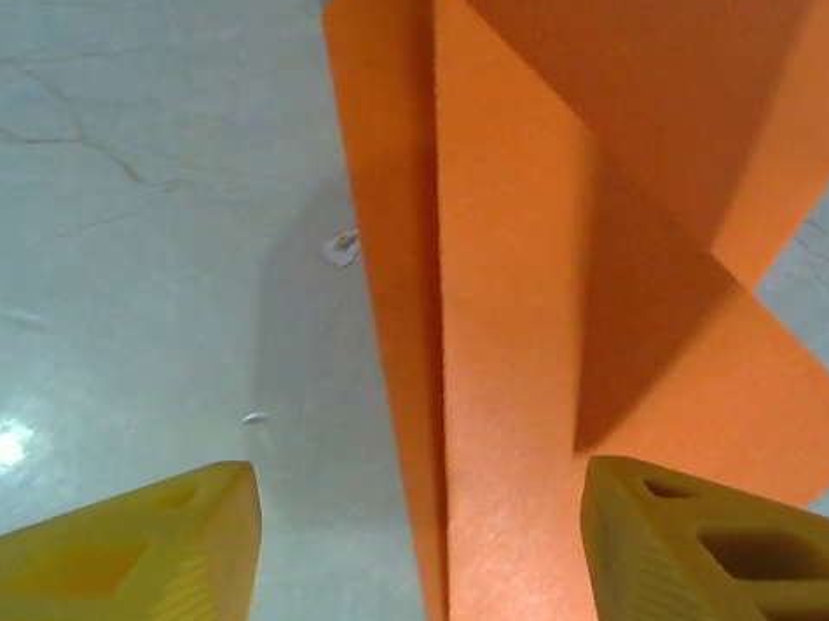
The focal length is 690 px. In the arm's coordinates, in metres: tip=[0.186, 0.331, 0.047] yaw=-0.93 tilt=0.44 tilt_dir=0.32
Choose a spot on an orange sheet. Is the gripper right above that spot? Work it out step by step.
Orange sheet: at (686, 6)
Spot straight below the gripper: (392, 423)
Error right in the image ~ 0.054 m
Error up in the image ~ 0.076 m
Image right, in the arm's axes = (cos(yaw), sin(yaw)) = (cos(-0.93), sin(-0.93)) = (0.598, -0.802)
Image up, in the arm's axes = (-sin(yaw), cos(yaw)) = (0.802, 0.598)
Move = error right * image right + error up * image up = 0.054 * (0.598, -0.802) + 0.076 * (0.802, 0.598) = (0.093, 0.002) m
New position = tip + move = (0.186, 0.331) + (0.093, 0.002) = (0.279, 0.333) m
Distance to move = sqrt(0.093**2 + 0.002**2) = 0.093 m
Lined up (within 0.02 m)? 0.093 >= 0.02, so no
